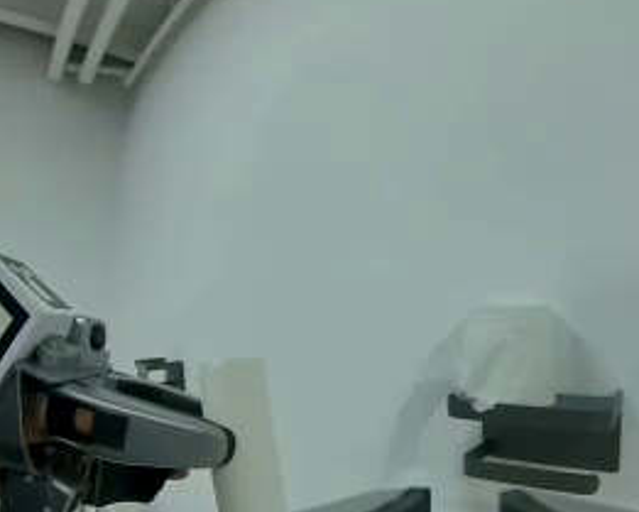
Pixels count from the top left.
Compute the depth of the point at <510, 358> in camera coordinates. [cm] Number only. 30.1
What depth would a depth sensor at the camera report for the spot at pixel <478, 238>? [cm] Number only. 43.3
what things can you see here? a robot gripper, a white cylinder, a dark wall holder, crumpled white material, some ceiling pipes
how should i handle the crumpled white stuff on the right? pinch it gently so it doesn't tear, and lift it clear of whatever it's resting on.
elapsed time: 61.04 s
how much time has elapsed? 61.04 s
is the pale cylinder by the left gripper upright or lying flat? roughly upright
